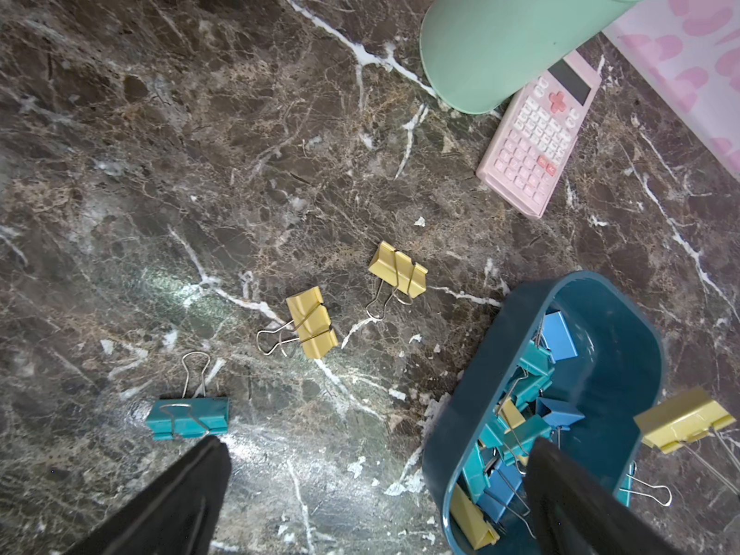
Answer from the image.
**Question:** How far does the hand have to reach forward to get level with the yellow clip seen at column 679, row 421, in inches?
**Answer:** About 3.7 inches

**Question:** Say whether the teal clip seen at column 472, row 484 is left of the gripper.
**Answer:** No

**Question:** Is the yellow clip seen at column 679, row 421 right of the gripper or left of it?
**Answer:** Right

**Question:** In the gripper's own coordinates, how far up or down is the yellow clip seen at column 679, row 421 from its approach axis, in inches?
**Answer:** 4.0 inches down

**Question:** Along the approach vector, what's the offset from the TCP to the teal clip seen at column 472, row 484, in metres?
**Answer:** About 0.112 metres

